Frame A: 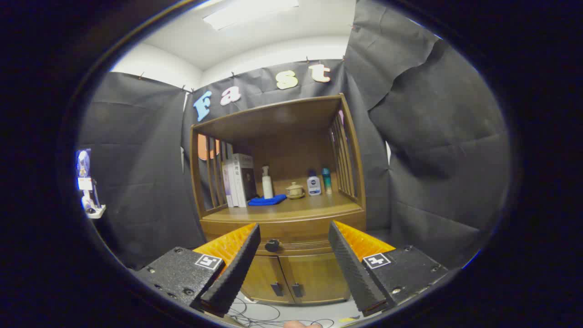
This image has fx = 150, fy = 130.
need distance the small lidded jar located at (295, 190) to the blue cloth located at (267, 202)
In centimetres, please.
14.1
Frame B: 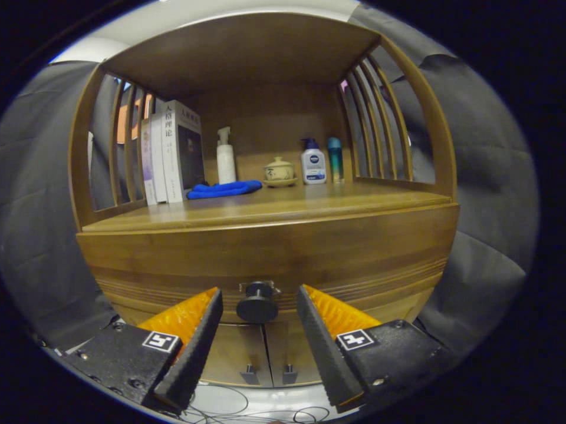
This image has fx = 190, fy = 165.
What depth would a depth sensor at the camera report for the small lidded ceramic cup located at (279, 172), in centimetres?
42.7
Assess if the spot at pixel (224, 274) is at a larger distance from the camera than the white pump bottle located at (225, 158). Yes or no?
no
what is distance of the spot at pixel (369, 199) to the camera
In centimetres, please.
20.1
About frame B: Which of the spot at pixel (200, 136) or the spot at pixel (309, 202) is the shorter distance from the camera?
spot at pixel (309, 202)
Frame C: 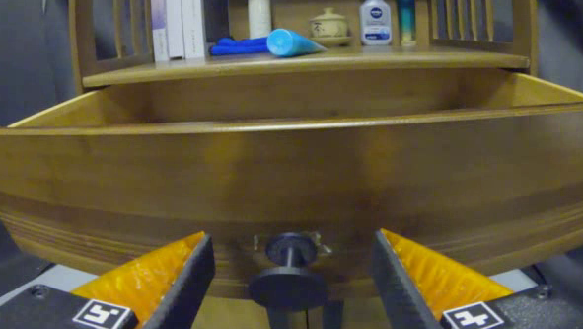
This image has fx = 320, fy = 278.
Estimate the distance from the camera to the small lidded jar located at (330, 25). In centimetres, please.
50.6
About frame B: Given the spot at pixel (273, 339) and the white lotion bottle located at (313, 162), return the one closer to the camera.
spot at pixel (273, 339)
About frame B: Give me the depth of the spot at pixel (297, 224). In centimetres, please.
16.3
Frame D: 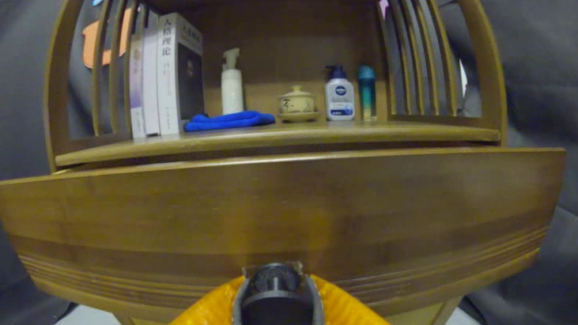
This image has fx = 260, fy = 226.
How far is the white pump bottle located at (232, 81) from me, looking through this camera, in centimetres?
49.0
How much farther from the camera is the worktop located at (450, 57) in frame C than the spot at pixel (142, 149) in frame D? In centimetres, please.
6.7
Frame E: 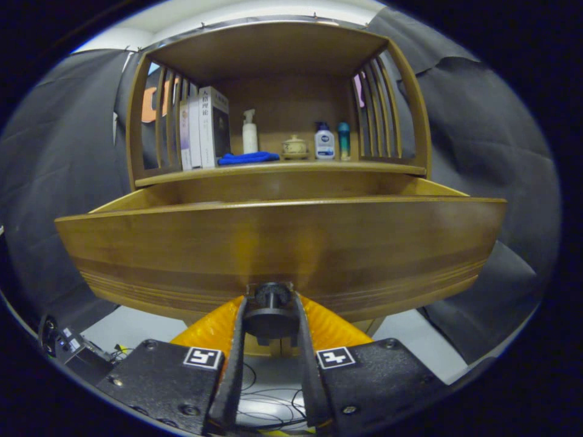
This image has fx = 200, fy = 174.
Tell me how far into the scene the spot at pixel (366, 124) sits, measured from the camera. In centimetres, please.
50.0
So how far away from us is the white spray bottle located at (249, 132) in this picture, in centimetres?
52.0
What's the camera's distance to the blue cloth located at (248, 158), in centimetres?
46.4
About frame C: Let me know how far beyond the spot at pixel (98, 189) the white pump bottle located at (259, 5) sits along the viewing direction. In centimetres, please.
37.5
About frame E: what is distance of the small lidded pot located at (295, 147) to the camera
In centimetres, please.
51.5
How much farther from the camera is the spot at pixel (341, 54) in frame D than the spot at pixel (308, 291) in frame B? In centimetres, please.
38.9
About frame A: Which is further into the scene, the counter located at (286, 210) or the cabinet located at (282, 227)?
counter
